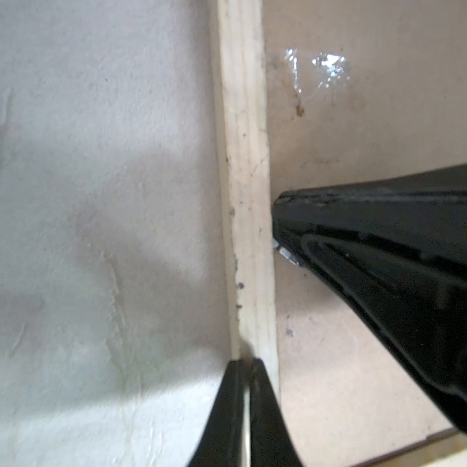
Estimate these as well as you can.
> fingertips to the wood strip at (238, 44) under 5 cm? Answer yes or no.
no
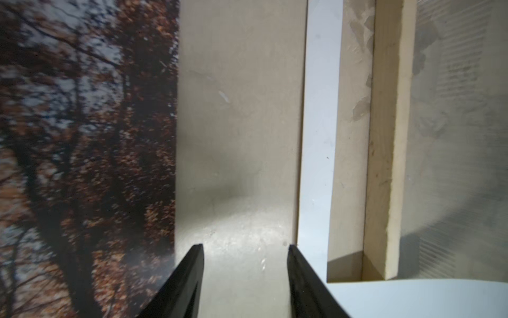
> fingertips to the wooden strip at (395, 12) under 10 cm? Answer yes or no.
no
